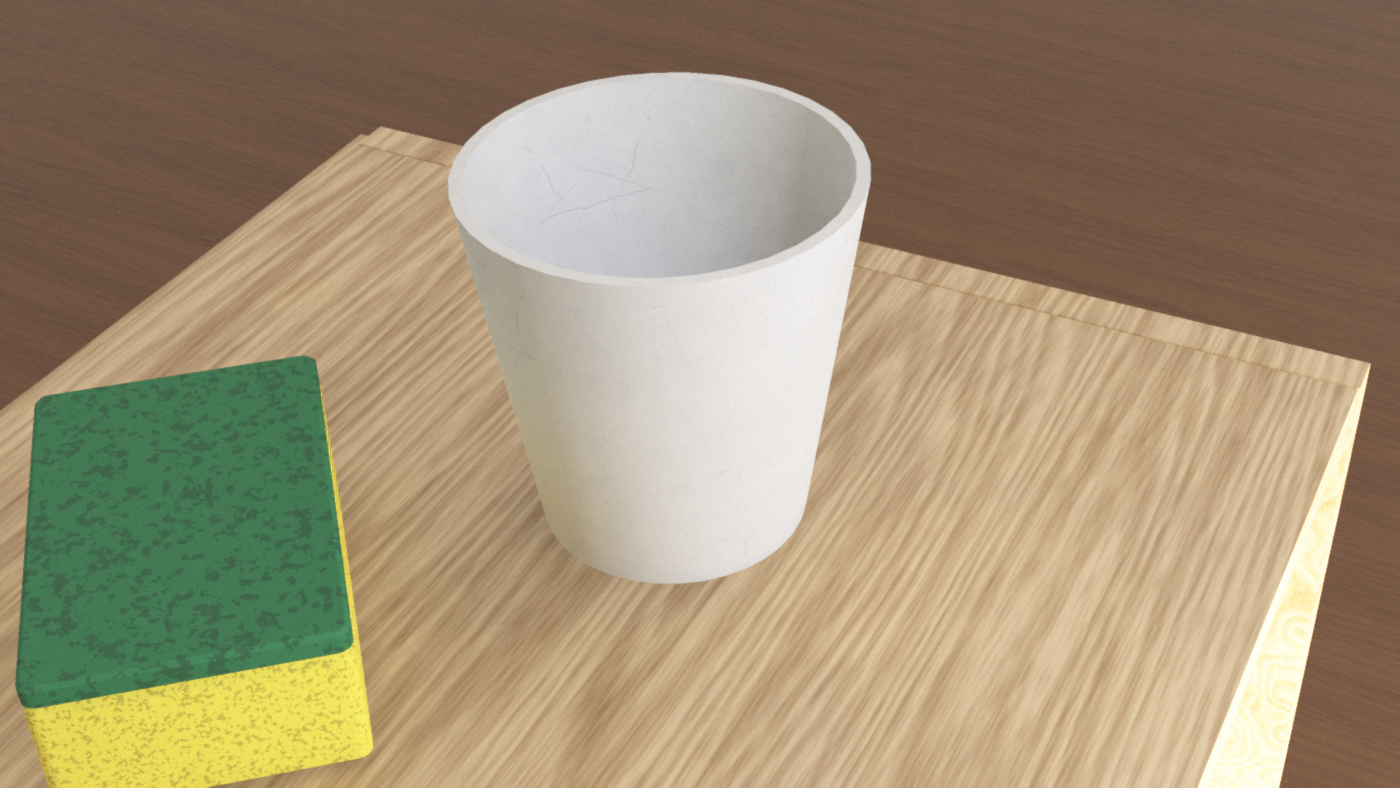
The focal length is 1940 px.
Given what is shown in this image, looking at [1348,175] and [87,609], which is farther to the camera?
[1348,175]

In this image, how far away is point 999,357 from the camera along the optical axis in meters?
0.510

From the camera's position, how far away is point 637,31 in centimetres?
211.8

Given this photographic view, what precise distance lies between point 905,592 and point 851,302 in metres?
0.118

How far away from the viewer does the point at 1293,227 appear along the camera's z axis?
1.756 m

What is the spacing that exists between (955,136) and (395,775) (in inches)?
62.16

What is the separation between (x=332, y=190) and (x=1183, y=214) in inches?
51.85

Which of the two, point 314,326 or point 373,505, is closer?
point 373,505

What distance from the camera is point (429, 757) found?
0.402 m

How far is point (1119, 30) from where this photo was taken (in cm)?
208.5

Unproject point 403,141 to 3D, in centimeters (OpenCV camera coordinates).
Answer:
(-9.4, -8.0, 61.3)

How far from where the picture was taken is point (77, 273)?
1.756 m

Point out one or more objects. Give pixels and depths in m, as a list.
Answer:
- cup (668, 368): 0.394 m

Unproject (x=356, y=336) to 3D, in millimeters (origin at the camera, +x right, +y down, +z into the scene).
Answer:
(-93, -16, 527)

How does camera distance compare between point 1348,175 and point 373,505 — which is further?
point 1348,175

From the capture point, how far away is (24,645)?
379 mm

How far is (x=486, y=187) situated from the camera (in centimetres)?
43.0

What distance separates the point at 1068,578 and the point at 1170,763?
0.190 ft
